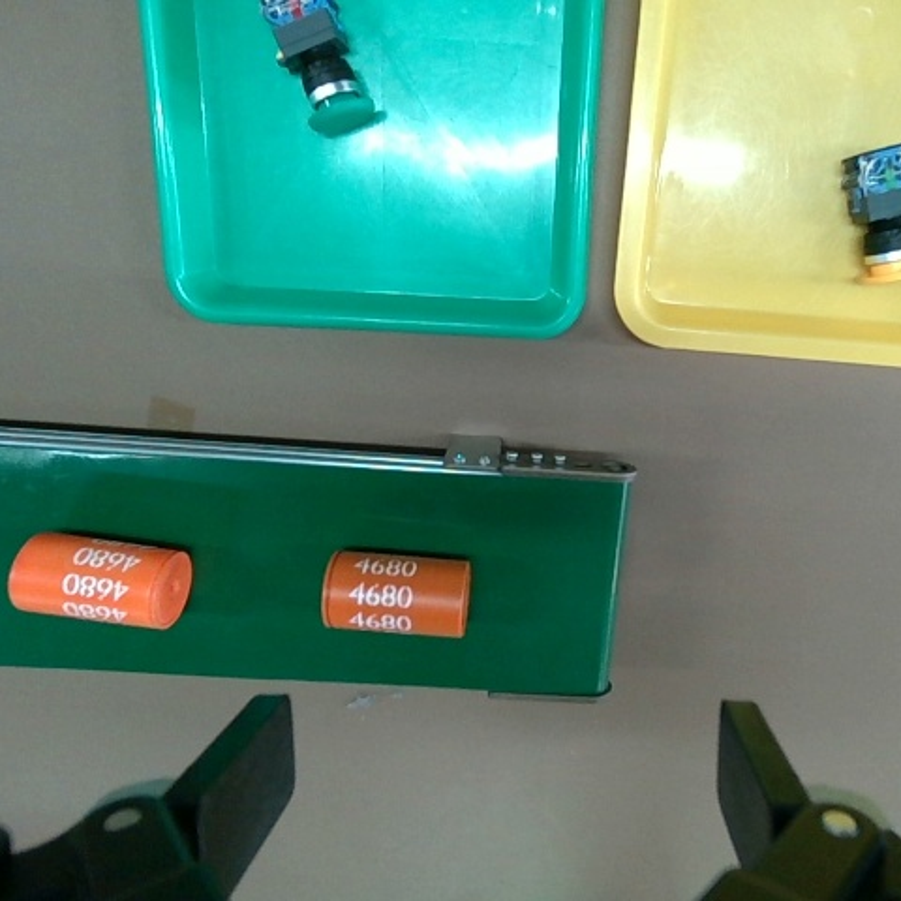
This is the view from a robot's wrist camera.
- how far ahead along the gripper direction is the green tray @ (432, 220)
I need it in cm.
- roughly 31.0 cm
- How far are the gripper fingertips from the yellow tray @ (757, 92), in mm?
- roughly 407 mm
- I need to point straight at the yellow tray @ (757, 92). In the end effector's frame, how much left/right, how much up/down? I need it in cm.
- 13.2 cm right / 24.4 cm up
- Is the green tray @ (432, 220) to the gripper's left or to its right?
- left
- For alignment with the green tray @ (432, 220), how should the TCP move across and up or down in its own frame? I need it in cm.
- 6.6 cm left / 17.0 cm up
